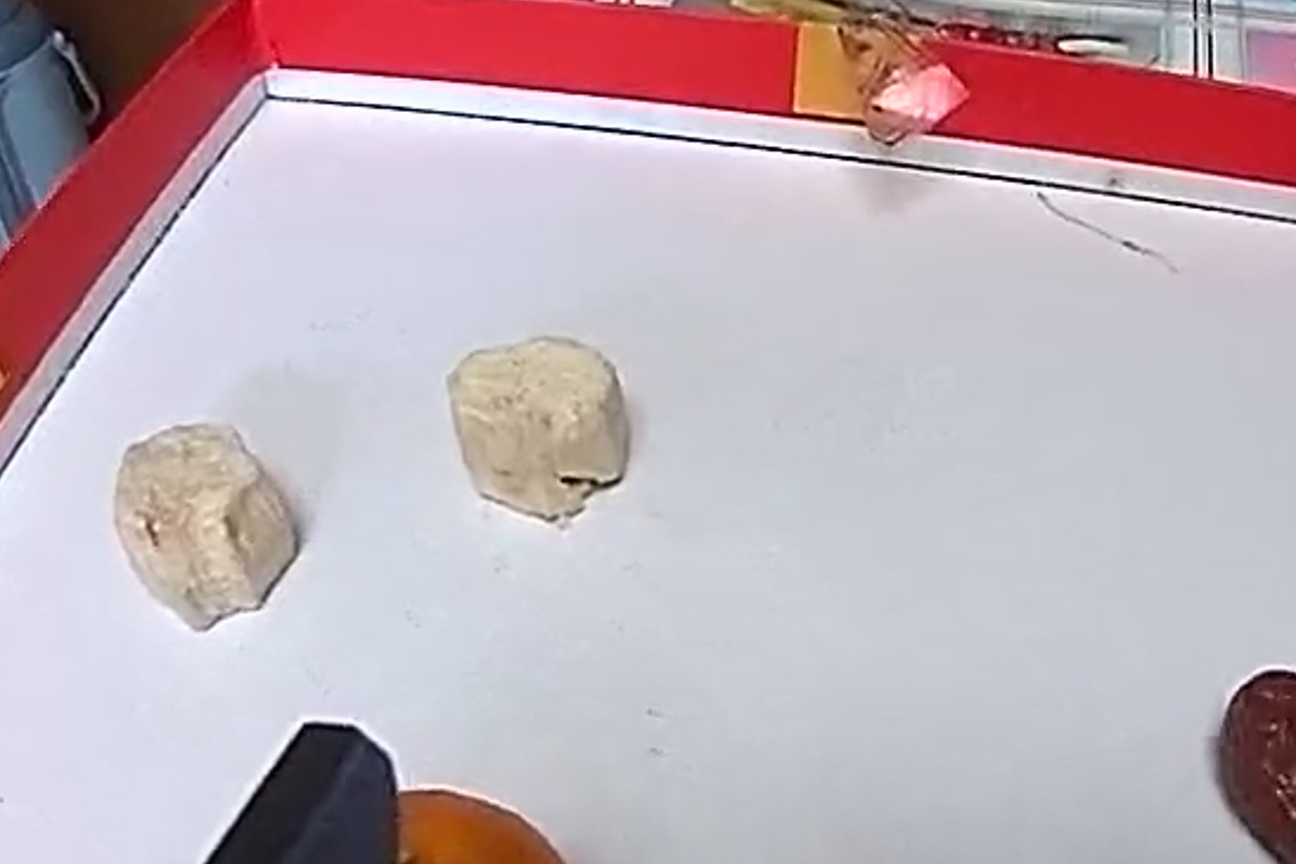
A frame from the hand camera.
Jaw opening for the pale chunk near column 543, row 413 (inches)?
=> 1 inch.
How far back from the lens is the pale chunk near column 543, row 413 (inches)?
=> 9 inches.
